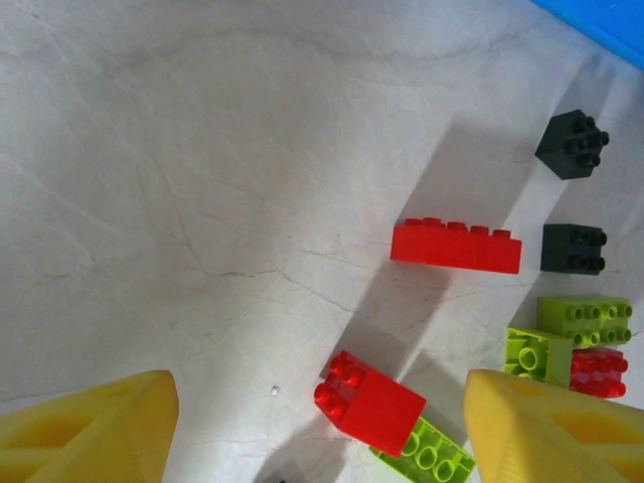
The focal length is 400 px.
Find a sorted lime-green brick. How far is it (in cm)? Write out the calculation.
Location: (594, 321)
Edge pixels: (585, 298), (585, 347)
Size in the image = 347 - 298 = 49 px
Actual size ~ 3.2 cm
Depth = focal length * actual size / size in the image = 400 * 3.2 / 49 = 26.1 cm
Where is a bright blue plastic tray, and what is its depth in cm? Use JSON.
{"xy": [614, 24], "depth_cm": 23.5}
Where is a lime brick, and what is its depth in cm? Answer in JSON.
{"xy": [539, 356], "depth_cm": 23.4}
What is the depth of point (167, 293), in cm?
18.0
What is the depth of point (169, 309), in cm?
18.0
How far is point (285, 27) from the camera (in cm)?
19.6
